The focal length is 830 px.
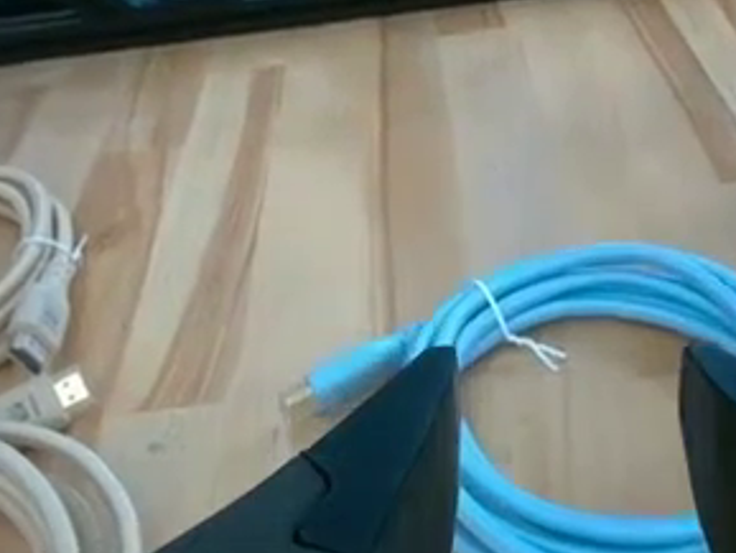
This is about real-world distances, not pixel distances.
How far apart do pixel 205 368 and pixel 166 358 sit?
0.056 ft

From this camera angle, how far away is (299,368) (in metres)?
0.299

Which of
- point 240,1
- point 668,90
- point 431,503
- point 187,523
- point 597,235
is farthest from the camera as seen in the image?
point 240,1

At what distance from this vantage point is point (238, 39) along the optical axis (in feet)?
1.624

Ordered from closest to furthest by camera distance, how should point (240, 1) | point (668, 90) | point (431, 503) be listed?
point (431, 503), point (668, 90), point (240, 1)

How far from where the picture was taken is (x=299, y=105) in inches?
16.86

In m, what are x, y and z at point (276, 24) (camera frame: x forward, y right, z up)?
(0.493, -0.051, 0.147)

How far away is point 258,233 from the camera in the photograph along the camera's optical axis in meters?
0.358

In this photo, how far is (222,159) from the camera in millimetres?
404

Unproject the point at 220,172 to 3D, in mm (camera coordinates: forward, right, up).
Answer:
(397, -66, 48)

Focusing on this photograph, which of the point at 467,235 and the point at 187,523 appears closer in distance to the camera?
the point at 187,523

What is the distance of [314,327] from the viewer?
12.26 inches

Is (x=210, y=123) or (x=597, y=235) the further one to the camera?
(x=210, y=123)

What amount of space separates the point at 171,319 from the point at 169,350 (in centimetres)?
1.6

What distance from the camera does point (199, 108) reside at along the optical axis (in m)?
0.444

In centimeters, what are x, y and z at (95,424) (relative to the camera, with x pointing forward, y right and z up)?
(29.7, -8.9, -4.9)

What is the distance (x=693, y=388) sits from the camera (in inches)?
4.17

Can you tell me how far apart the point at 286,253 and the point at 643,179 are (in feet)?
0.498

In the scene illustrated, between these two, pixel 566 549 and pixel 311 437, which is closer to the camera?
pixel 566 549

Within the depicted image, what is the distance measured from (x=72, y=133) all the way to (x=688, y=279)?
0.318 m

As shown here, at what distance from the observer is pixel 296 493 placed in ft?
0.229

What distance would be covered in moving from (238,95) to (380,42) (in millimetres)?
85

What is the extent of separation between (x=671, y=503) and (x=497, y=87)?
242 mm
